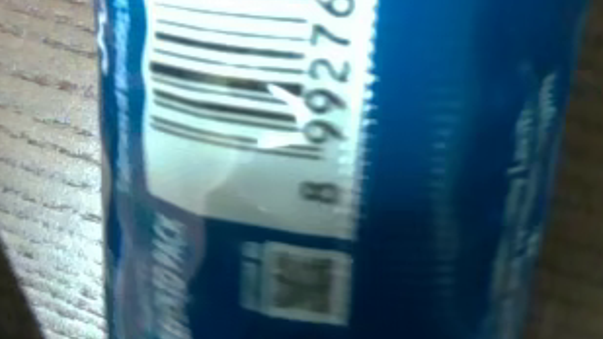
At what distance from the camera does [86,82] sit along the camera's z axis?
9.0 cm

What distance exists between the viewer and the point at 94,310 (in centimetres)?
10.3

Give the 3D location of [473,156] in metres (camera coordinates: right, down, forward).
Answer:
(0.013, -0.001, 0.050)

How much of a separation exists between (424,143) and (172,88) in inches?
0.80

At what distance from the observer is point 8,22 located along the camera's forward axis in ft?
0.293

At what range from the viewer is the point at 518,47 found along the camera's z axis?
1.92 inches

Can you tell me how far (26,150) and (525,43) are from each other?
7.5cm

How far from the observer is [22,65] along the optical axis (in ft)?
0.299

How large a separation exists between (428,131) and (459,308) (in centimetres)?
1.6

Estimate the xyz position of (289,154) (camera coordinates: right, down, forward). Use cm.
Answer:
(-0.1, -0.1, 4.9)

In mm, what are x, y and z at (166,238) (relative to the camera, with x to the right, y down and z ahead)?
(-12, 6, 54)

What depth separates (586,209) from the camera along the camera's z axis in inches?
3.33

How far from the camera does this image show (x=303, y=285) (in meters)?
0.052

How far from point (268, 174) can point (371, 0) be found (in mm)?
15

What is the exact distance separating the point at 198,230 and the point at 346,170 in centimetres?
1.4

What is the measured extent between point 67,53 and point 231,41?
0.050 meters

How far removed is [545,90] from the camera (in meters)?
0.052

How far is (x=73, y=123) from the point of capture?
9.3cm
